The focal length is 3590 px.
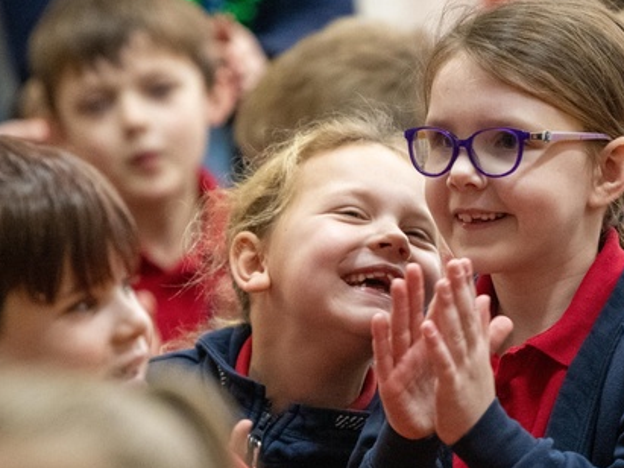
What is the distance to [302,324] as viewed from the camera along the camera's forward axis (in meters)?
4.46

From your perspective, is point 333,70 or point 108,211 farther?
point 333,70

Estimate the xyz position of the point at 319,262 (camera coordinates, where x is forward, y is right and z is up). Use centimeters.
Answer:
(437, 1, -3)

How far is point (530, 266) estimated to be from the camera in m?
3.99

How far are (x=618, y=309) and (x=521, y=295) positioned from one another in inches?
7.0

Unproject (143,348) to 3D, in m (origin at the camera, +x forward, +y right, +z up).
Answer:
(4.30, -0.20, -0.14)

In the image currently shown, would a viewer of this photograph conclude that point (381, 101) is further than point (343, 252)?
Yes

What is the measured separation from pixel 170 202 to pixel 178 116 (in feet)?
0.52

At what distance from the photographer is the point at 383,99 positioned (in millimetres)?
5484

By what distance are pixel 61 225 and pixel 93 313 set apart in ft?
0.39

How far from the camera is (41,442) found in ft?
7.80

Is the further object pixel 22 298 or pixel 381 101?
pixel 381 101

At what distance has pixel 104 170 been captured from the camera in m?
6.49

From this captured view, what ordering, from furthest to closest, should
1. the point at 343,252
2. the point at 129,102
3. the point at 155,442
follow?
the point at 129,102
the point at 343,252
the point at 155,442

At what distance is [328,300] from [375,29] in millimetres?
1637

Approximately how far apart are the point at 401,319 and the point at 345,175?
0.79 m

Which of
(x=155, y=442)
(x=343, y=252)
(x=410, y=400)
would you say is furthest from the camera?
(x=343, y=252)

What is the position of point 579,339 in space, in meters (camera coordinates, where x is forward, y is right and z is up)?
(3.88, 0.29, -0.11)

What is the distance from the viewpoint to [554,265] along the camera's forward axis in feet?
13.1

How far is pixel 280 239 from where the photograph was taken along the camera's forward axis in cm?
448

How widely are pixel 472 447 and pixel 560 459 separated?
0.09 m

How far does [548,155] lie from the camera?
3.92 metres

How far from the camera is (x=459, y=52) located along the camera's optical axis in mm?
4035
